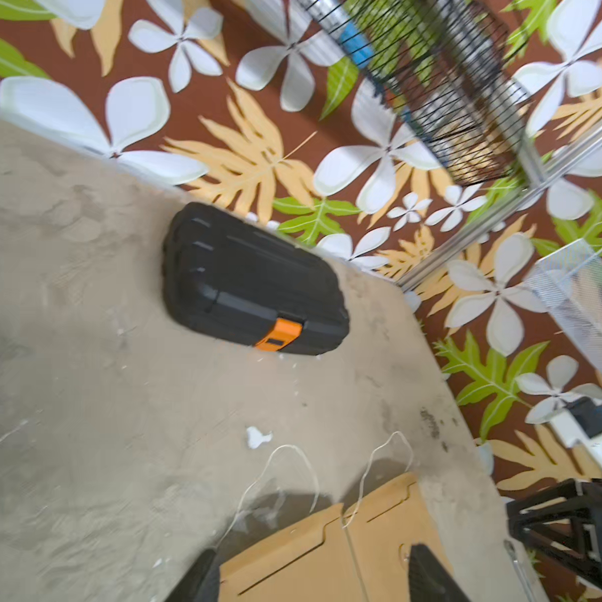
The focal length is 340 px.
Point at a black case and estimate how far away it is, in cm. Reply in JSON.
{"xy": [240, 279], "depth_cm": 35.2}
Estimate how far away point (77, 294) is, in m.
0.295
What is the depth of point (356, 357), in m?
0.551
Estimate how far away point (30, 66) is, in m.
0.347
